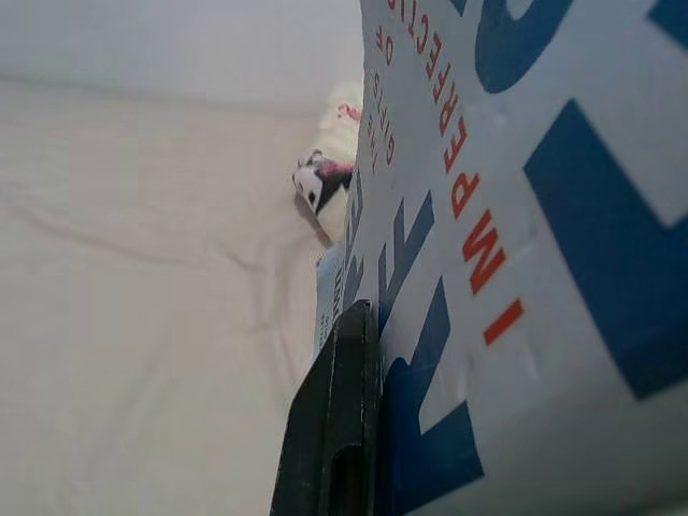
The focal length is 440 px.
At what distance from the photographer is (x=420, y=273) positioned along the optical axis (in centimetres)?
8.4

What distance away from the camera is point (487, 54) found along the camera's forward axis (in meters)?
0.074

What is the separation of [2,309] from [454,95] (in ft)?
1.520

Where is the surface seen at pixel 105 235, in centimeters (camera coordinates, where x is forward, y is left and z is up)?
(49.6, 27.4, 1.9)

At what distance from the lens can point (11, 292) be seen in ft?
1.353

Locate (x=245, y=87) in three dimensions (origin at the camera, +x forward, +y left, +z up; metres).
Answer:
(0.870, 0.200, 0.330)

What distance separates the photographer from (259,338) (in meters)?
0.389

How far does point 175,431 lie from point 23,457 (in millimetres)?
97

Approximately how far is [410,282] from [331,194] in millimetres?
387

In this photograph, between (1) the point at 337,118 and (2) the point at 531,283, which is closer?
(2) the point at 531,283

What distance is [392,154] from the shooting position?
0.383 ft

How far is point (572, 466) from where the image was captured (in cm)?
4.9

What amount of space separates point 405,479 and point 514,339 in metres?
0.032

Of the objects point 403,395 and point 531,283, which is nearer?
point 531,283

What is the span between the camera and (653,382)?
4.3 centimetres

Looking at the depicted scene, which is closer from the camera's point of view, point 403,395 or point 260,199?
point 403,395

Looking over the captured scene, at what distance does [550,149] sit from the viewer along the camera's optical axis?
5.7 centimetres

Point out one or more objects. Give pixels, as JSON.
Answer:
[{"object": "cover", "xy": [504, 214]}]
